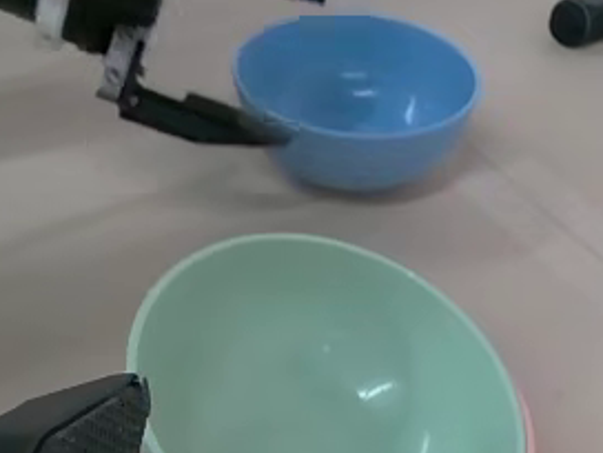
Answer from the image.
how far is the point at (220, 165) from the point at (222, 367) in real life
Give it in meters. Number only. 0.179
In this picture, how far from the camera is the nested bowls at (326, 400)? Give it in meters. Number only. 0.340
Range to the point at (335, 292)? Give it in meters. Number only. 0.336
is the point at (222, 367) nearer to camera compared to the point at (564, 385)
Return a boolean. true
